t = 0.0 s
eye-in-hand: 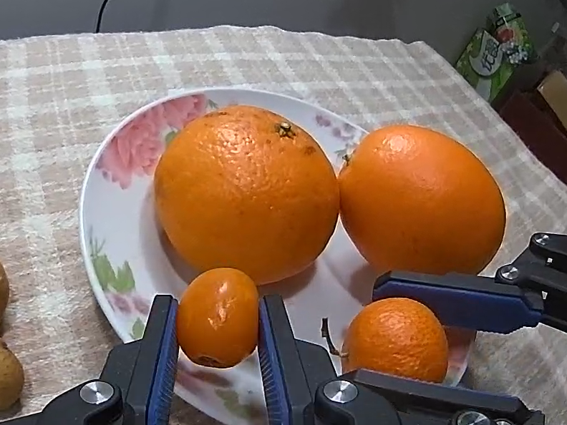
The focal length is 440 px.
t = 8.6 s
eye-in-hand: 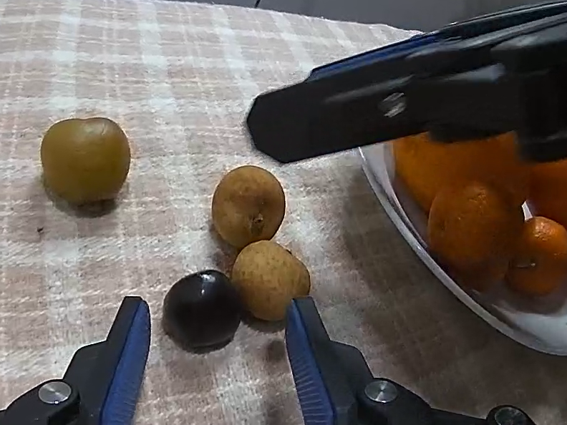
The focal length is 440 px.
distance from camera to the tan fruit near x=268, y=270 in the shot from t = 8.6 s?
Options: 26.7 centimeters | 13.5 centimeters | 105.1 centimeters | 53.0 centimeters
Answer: 13.5 centimeters
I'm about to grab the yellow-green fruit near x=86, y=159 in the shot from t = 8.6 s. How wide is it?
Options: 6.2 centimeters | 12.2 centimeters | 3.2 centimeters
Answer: 3.2 centimeters
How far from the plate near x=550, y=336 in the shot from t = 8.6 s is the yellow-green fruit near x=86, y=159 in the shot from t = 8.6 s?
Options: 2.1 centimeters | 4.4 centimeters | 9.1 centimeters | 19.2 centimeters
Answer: 19.2 centimeters
